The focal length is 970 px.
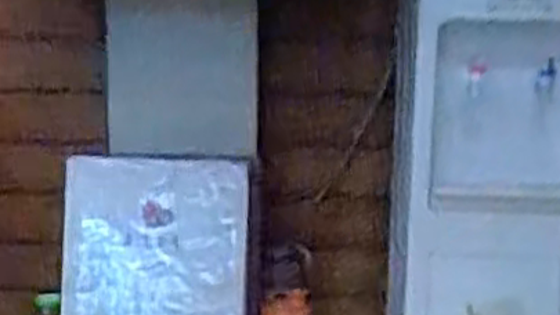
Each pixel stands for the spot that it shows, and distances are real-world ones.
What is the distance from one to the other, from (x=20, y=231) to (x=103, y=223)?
257 mm

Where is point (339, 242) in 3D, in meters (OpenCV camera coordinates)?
(0.127, 0.182, 2.077)

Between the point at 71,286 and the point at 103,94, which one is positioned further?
the point at 103,94

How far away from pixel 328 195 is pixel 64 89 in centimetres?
60.0

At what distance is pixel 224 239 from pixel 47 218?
1.180 feet

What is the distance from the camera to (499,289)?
1648mm

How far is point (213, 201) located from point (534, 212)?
549mm

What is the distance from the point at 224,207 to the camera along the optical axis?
1.730 m

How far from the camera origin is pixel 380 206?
211.4 centimetres

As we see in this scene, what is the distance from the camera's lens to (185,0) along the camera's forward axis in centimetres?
153.1

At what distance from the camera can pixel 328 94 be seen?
2.009 meters

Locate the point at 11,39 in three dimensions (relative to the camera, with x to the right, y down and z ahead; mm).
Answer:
(-469, -207, 1694)

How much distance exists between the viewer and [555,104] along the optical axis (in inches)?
66.24

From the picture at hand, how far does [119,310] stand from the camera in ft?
5.463

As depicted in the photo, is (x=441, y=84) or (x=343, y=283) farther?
(x=343, y=283)

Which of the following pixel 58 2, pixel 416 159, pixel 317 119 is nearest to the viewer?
pixel 58 2

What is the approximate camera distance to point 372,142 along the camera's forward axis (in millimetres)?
2158

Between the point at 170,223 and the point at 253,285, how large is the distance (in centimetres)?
23.6

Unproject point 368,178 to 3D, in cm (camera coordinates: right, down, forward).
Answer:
(18.8, 4.6, 208.6)

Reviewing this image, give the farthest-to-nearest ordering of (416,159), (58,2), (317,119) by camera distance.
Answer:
(317,119)
(416,159)
(58,2)

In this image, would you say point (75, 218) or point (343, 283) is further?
point (343, 283)

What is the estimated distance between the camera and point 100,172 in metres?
1.638

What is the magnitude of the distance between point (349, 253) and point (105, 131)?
0.582m
